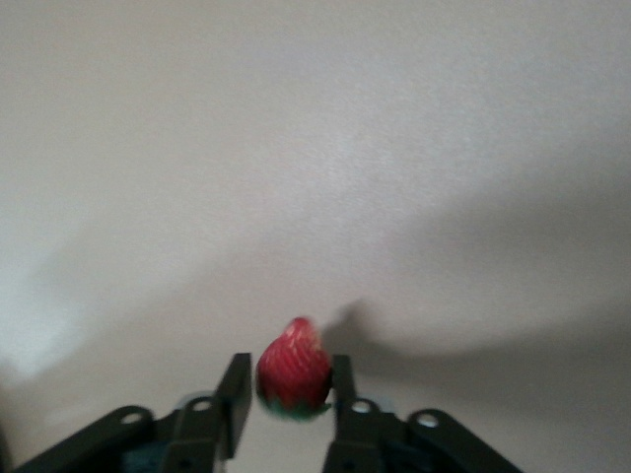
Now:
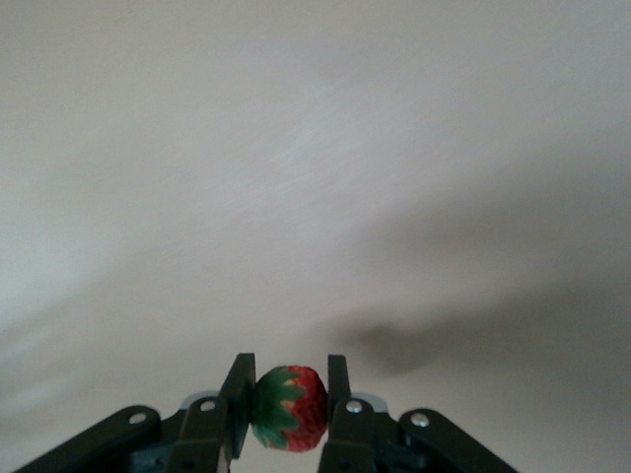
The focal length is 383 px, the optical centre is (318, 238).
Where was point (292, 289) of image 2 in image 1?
[475, 204]
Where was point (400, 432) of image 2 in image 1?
on the gripper
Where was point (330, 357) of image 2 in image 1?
on the gripper
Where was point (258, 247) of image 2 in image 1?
[421, 149]
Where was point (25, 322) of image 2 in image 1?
[129, 278]
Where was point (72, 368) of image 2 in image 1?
[180, 330]
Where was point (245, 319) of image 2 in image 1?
[401, 255]
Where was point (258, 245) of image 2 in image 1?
[421, 146]
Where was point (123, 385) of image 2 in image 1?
[239, 351]
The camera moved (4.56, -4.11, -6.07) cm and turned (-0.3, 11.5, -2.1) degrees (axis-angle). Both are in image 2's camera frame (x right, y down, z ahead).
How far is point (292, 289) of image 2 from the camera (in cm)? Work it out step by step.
Match in image 1: (475, 204)
Lens distortion: small
With the camera's turn undone = (475, 204) rotated by (0.3, -11.5, 2.1) degrees = (392, 208)
Disparity in x = 392 − 292 = 100 px
Pixels from centre = 392 − 318 = 74 px
Depth = (focal length × move right − pixels from centre × move ahead) / disparity = (383 × 4.56 − 74 × (-6.07)) / 100 = (1746.48 − (-449.18)) / 100 = 2195.66 / 100 = 22.0 cm
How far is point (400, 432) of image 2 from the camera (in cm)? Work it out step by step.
Match in image 1: it moves with the camera, so can't triangulate
Depth ≈ 10.9 cm
